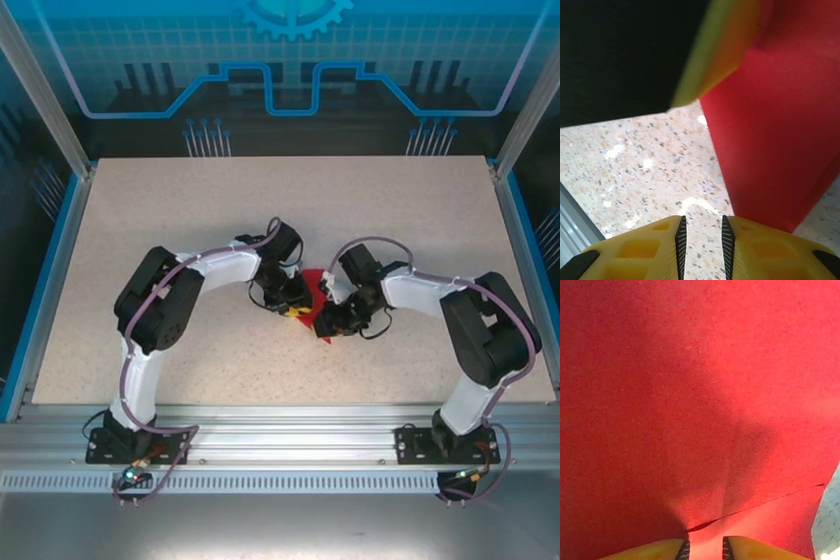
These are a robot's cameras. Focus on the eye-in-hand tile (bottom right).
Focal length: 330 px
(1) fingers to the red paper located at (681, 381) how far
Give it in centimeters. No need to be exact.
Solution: 5 cm
